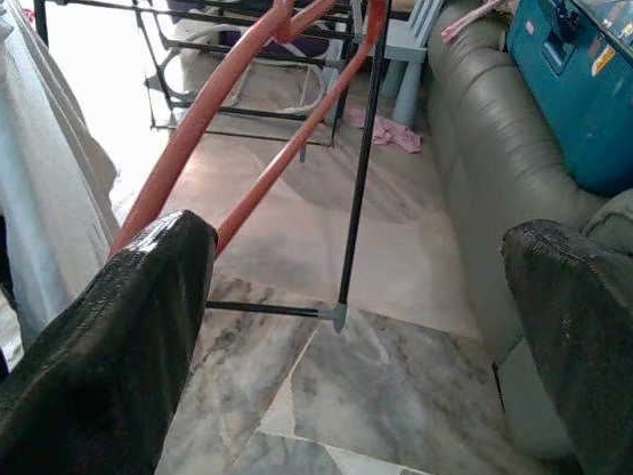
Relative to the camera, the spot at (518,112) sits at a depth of 86.6cm.
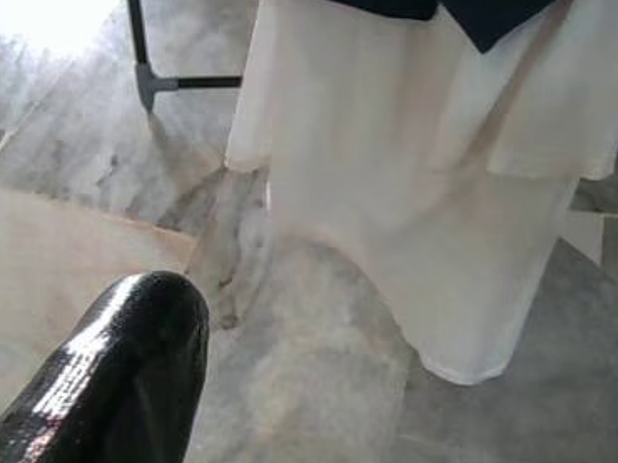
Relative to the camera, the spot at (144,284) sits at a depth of 9.0cm.
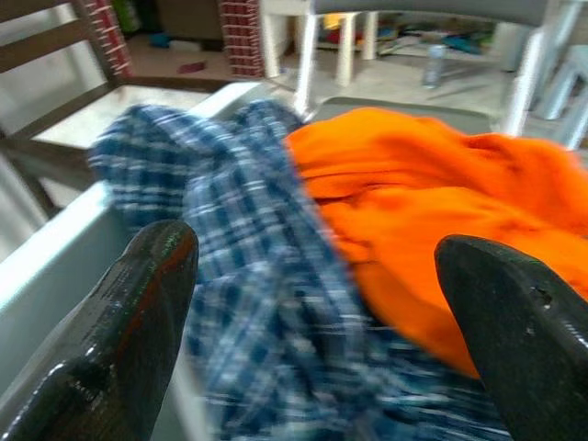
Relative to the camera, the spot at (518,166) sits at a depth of 21.5cm.
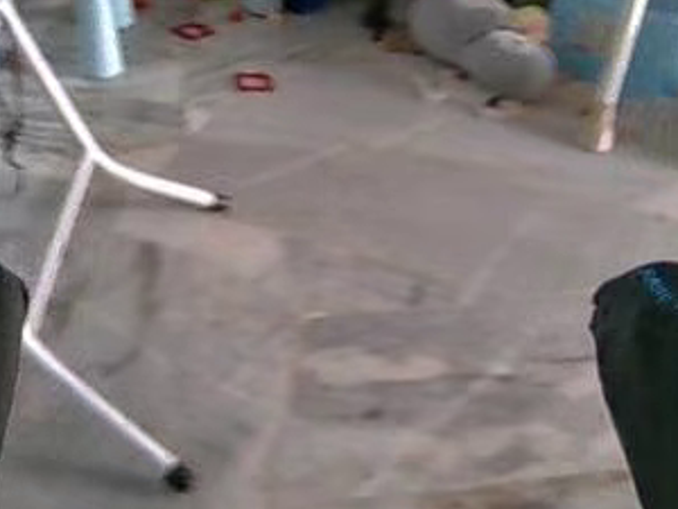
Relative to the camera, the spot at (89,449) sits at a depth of 107.4cm.
